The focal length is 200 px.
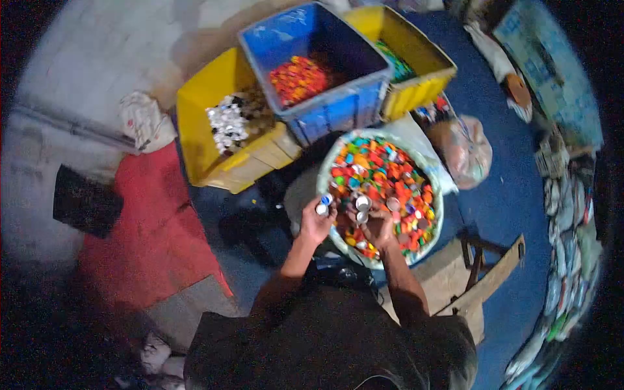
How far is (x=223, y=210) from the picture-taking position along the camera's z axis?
148.1 centimetres

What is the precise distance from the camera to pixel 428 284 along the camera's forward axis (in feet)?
3.69

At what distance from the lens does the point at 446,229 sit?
1.26 m

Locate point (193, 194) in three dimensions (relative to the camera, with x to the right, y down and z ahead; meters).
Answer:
(-0.984, -0.018, 1.557)

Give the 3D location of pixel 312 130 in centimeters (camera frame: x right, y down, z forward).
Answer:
(2.5, -24.0, 69.7)

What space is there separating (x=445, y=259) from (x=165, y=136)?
2.54 metres

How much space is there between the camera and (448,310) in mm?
666

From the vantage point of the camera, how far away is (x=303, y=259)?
451 mm

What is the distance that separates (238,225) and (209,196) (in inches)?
14.01

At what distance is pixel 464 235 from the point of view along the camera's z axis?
1204 mm

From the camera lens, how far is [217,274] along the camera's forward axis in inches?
58.30

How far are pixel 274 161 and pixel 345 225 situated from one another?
16.32 inches

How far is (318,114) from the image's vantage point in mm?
623

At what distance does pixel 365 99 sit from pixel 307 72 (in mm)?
471

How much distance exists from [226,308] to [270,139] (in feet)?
4.78

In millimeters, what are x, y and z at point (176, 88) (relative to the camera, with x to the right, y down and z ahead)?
(-1040, -867, 1179)

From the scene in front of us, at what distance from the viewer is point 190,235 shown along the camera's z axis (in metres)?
1.55
